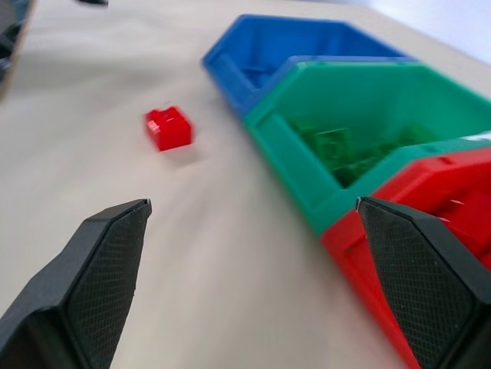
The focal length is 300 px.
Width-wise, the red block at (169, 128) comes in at 37 millimetres.
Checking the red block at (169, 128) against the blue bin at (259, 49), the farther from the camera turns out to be the blue bin.
